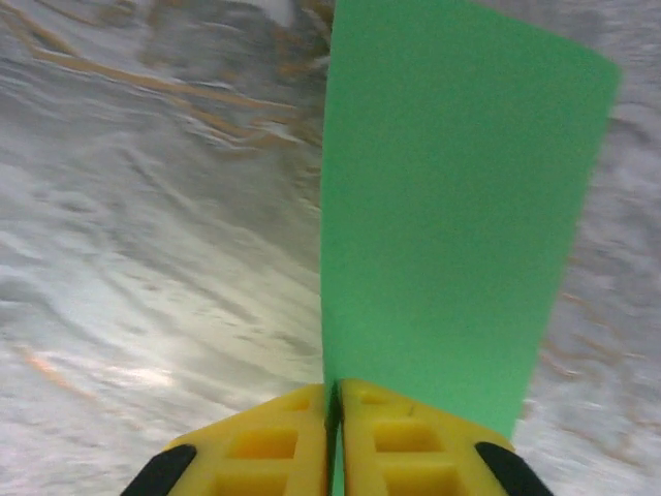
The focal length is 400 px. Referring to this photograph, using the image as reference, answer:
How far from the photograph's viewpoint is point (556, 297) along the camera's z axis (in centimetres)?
13.2

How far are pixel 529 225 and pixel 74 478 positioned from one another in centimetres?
15.0

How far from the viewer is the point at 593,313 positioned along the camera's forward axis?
5.33 inches

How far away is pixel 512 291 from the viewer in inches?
5.03

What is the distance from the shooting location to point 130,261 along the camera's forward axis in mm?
104

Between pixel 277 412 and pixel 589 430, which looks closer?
pixel 277 412

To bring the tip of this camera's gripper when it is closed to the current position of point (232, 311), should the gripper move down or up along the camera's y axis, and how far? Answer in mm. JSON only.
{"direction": "up", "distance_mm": 18}

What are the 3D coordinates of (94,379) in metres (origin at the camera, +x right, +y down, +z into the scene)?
(-0.063, 0.035, 0.107)

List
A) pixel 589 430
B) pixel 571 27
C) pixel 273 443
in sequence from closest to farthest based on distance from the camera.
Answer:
pixel 273 443 → pixel 571 27 → pixel 589 430

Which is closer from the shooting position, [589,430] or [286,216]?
[286,216]

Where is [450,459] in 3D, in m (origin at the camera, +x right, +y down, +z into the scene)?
(0.018, 0.031, 0.059)

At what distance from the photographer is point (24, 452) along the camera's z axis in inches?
4.17

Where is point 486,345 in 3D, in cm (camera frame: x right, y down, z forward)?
(5.0, 3.1, 12.9)

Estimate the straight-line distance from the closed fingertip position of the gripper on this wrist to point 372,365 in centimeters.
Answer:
3.2

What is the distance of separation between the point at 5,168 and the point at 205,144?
47 millimetres

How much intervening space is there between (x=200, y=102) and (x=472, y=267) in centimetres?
9.0

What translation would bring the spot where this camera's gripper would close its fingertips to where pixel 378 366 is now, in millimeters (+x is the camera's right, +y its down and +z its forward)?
(13, 1, 30)

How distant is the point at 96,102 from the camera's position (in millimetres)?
97

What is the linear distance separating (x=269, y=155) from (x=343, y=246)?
32 mm

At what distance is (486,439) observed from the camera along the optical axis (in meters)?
0.064

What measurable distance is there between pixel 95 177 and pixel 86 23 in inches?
1.41

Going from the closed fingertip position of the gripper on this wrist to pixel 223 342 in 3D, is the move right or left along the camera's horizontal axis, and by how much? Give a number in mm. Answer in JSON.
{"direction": "left", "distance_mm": 31}

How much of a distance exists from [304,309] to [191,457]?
0.188ft

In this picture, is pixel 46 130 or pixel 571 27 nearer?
pixel 46 130

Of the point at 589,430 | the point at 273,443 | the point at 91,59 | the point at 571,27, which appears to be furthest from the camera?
the point at 589,430

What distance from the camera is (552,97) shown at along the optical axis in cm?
12.0

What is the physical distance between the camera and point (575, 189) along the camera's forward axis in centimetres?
12.7
